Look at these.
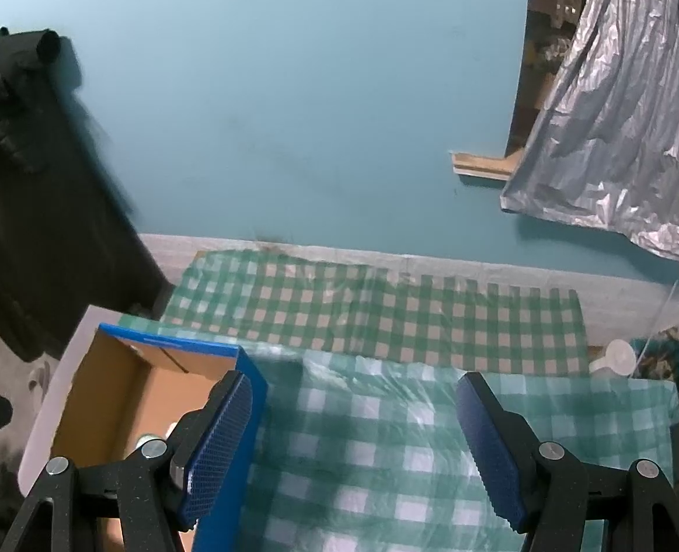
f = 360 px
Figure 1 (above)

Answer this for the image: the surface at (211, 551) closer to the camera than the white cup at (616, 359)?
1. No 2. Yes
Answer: 2. Yes
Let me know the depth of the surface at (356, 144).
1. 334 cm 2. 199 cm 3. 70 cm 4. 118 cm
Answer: 3. 70 cm
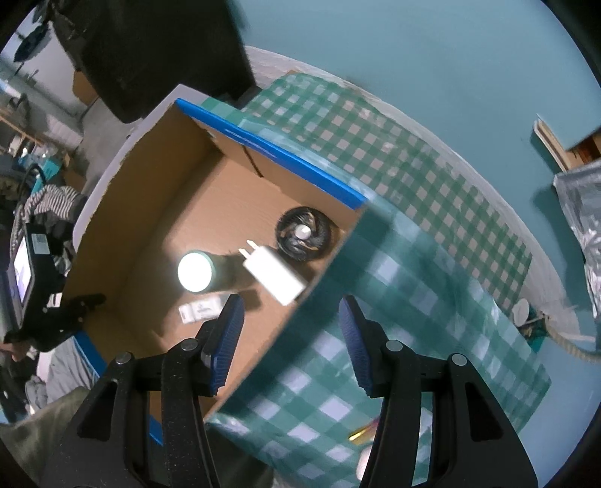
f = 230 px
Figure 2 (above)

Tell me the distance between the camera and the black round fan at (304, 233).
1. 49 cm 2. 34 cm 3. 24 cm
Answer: 3. 24 cm
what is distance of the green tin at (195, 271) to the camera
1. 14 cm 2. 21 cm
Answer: 2. 21 cm
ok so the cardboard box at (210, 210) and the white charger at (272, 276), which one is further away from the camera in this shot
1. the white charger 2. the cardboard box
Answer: 2. the cardboard box
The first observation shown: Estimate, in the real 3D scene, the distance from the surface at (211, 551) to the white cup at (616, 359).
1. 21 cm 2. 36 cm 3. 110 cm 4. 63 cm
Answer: 3. 110 cm
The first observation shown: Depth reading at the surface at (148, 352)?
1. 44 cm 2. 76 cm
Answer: 1. 44 cm
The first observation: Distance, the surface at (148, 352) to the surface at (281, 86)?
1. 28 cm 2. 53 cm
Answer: 2. 53 cm
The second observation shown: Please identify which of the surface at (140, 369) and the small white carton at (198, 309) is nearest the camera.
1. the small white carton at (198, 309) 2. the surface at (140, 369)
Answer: 2. the surface at (140, 369)
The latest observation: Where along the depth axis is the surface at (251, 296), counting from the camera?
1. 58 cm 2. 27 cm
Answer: 2. 27 cm
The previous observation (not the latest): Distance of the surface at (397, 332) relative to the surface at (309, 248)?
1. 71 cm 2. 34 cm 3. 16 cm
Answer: 2. 34 cm
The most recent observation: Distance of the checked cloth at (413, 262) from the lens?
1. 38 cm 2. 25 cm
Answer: 2. 25 cm
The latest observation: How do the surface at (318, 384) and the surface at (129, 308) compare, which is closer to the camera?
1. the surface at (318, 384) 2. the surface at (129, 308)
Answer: 1. the surface at (318, 384)
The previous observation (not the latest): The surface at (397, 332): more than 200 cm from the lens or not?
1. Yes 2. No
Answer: 2. No
